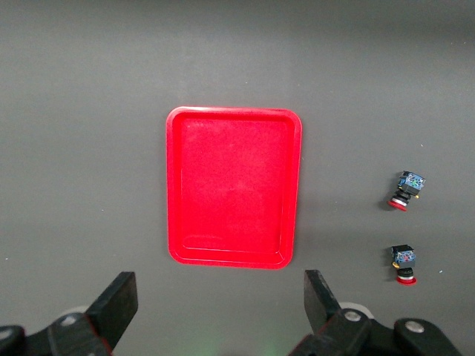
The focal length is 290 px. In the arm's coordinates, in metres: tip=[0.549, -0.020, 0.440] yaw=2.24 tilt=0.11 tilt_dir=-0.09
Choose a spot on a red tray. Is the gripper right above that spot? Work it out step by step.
Red tray: at (234, 186)
Going straight down, the gripper lands at: (250, 175)
Error right in the image ≈ -0.035 m
Error up in the image ≈ -0.022 m
Image right, in the arm's axes = (cos(yaw), sin(yaw)) = (cos(2.24), sin(2.24)) = (-0.620, 0.784)
Image up, in the arm's axes = (-sin(yaw), cos(yaw)) = (-0.784, -0.620)
Move = error right · image right + error up · image up = -0.035 · (-0.620, 0.784) + (-0.022) · (-0.784, -0.620) = (0.039, -0.014) m
Target = tip + move = (0.549, -0.020) + (0.039, -0.014) = (0.588, -0.034) m
Distance to move = √(0.039² + (-0.014)²) = 0.041 m
Lined up (within 0.02 m)? 0.041 ≥ 0.02, so no
